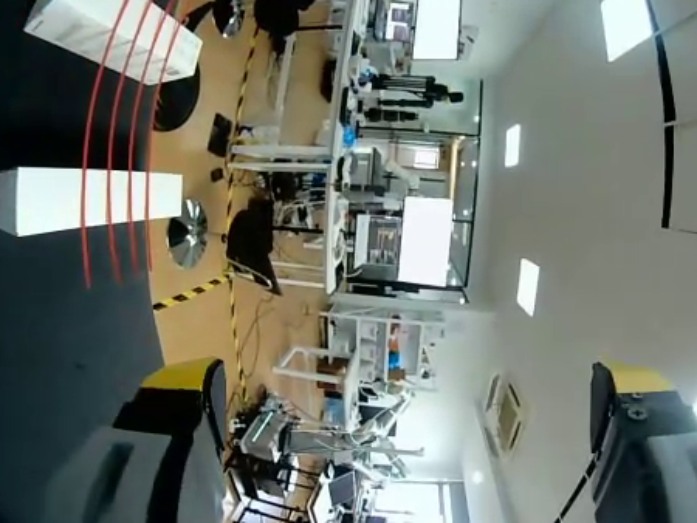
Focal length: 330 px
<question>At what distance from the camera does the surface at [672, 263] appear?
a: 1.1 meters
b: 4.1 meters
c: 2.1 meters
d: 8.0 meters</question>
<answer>a</answer>
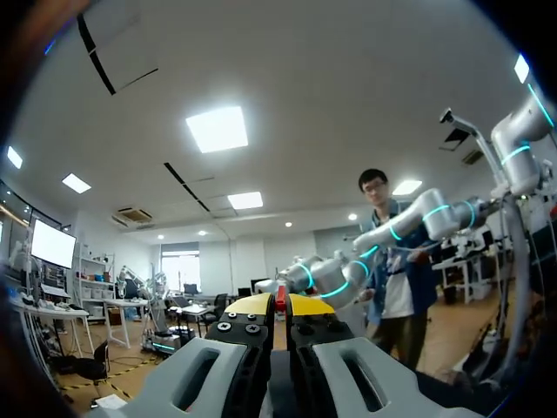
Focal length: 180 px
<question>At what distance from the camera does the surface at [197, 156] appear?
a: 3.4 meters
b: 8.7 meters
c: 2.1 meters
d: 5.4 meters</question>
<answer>c</answer>
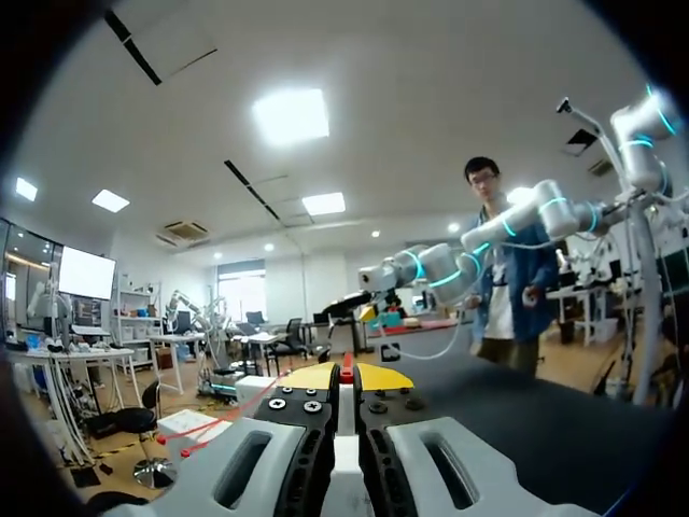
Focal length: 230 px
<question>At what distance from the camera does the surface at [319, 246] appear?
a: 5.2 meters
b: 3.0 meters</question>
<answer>a</answer>
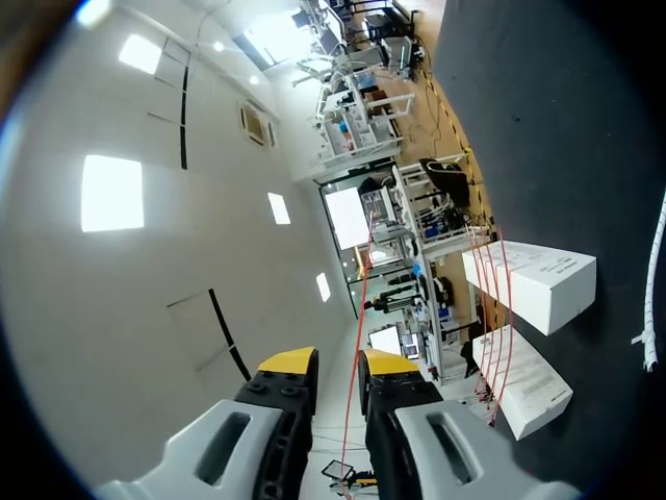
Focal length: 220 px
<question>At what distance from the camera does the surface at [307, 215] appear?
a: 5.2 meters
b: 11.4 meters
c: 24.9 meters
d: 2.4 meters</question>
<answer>a</answer>
